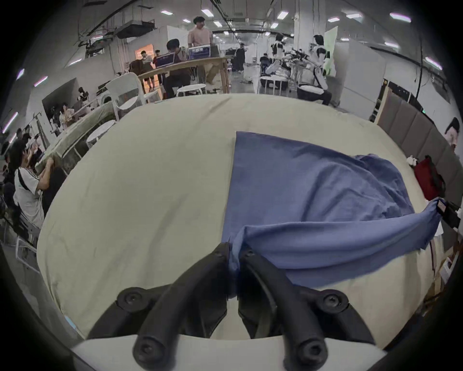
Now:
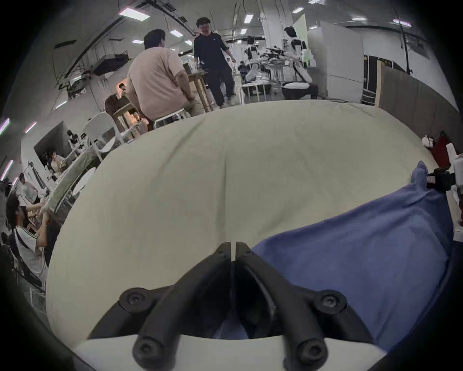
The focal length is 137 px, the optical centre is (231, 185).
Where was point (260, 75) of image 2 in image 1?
[280, 71]
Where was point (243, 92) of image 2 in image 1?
[260, 83]
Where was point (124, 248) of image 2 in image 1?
[169, 161]
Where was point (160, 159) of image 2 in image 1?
[196, 117]
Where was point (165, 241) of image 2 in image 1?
[207, 156]
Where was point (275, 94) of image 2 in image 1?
[290, 92]
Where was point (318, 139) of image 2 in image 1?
[311, 127]
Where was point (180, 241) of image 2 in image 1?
[219, 157]
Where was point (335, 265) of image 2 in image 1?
[307, 179]
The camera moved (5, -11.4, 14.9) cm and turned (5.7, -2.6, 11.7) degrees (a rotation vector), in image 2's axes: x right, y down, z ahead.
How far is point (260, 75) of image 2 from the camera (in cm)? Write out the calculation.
Same point in image 1: (280, 71)
Lens distortion: too large to triangulate
Depth by eye ≈ 289.8 cm
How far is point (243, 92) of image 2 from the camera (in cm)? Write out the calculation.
Same point in image 1: (260, 83)
Lens distortion: too large to triangulate
Depth by eye ≈ 282.8 cm
